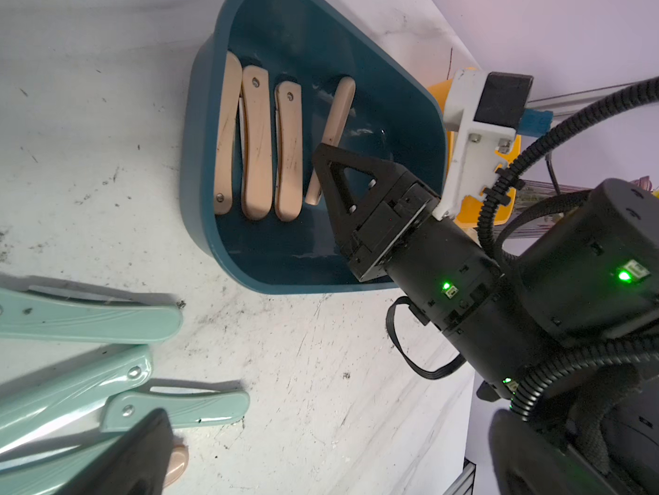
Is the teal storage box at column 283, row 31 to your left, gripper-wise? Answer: Yes.
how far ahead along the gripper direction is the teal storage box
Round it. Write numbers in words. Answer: Nineteen centimetres.
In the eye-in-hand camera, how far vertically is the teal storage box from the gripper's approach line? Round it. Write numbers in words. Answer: Up eleven centimetres.
